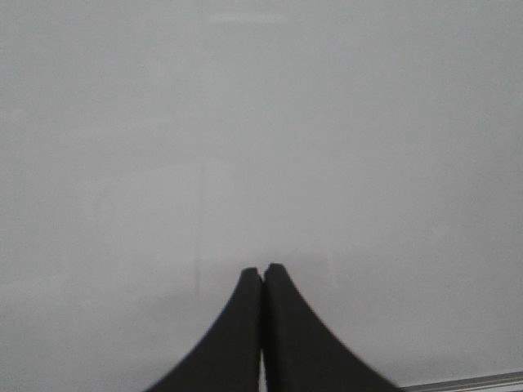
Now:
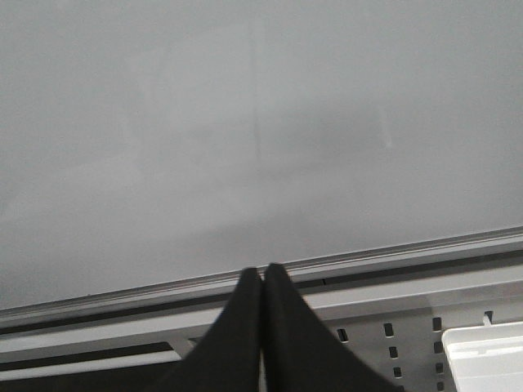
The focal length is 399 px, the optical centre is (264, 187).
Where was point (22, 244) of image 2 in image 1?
out of view
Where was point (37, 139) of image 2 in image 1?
out of view
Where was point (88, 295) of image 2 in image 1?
out of view
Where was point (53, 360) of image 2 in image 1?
out of view
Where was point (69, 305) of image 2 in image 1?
out of view
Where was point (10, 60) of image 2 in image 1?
out of view
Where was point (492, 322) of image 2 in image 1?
out of view
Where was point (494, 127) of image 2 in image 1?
[428, 267]
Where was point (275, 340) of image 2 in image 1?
on the gripper
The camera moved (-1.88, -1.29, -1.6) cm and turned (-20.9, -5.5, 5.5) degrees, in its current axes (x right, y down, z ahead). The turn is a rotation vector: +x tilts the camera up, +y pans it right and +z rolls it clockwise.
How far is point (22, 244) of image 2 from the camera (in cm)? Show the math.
Same point in image 1: out of view, so can't triangulate
Depth ~ 30.5 cm
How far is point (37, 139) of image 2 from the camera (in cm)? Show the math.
Same point in image 1: out of view, so can't triangulate
Depth ~ 24.5 cm
